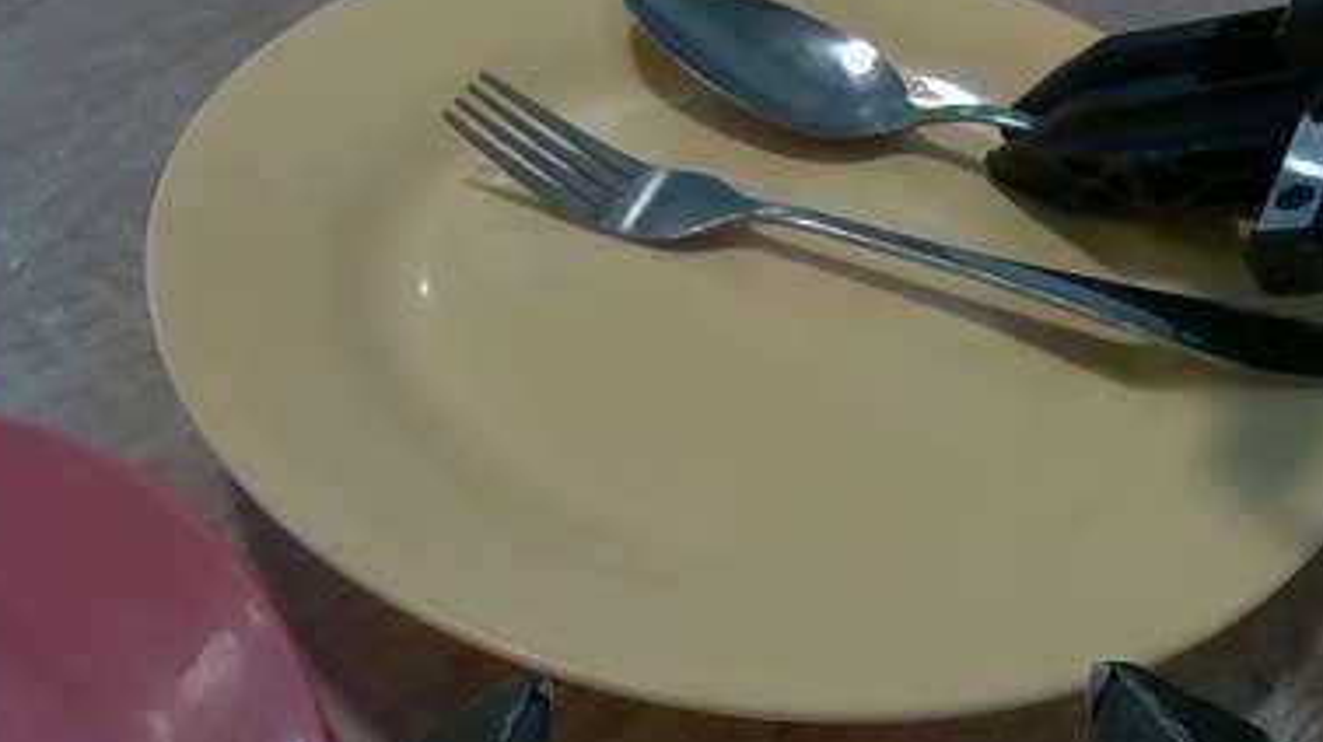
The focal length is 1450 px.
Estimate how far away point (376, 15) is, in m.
0.31
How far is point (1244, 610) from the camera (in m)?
0.23
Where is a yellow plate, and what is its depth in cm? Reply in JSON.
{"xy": [736, 474], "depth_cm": 25.7}
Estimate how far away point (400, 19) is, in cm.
31.0
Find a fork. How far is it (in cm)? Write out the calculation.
Pixel: (565, 166)
Endpoints: (449, 124), (1305, 377)
Size in the image = √((1305 − 449)² + (377 − 124)²) = 893 px
Actual size ≈ 17.8 cm
Distance = focal length × actual size ÷ size in the image = 1450 × 17.8 ÷ 893 = 28.9 cm
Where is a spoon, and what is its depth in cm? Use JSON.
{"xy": [813, 78], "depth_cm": 31.4}
